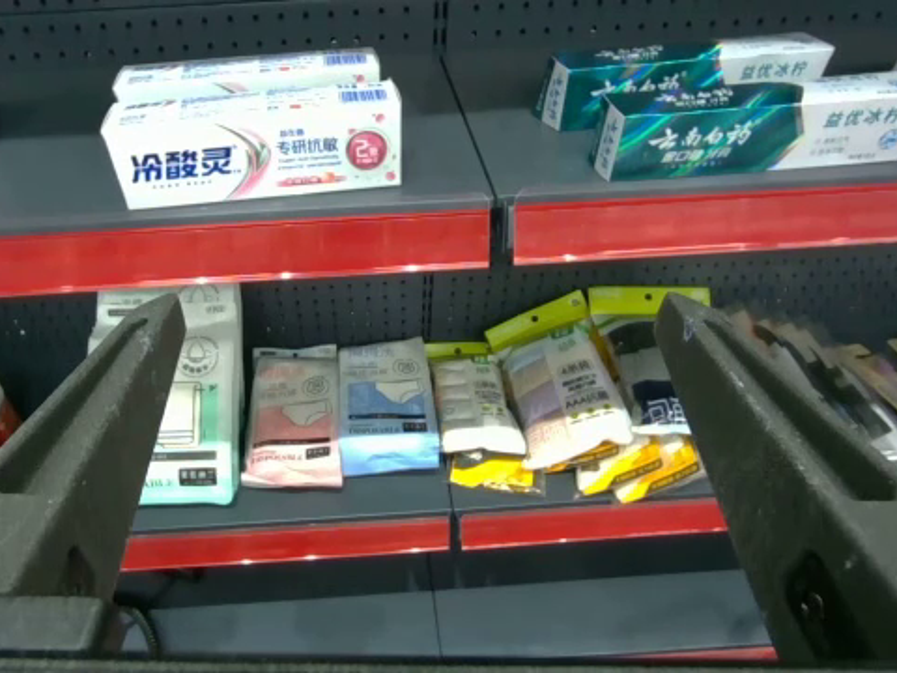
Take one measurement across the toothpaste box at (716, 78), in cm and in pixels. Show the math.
Physical span: about 22.2 cm
Endpoints: (541, 93), (822, 70)
Span in the image = sqrt((822 - 541)^2 + (93 - 70)^2) = 282 px
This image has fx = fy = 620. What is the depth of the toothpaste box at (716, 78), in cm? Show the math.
Distance from the camera = focal length * physical span / span in the image = 620 * 22.2 / 282 = 48.8 cm
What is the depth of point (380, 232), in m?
0.404
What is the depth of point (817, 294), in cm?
87.1
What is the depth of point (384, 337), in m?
0.866
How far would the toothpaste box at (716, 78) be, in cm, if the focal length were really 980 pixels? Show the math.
Distance from the camera = focal length * physical span / span in the image = 980 * 22.2 / 282 = 77.1 cm
